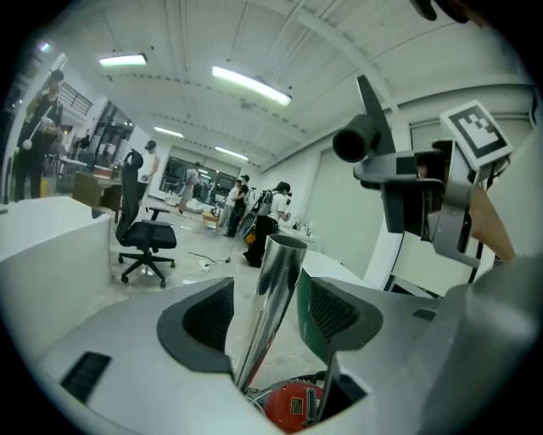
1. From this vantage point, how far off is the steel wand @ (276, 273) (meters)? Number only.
0.086
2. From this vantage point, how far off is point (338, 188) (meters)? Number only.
2.023
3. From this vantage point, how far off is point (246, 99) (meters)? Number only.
2.000
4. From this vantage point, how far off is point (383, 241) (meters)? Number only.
1.074
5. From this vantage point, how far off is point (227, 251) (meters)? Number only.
2.302
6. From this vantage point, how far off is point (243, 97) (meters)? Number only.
1.940
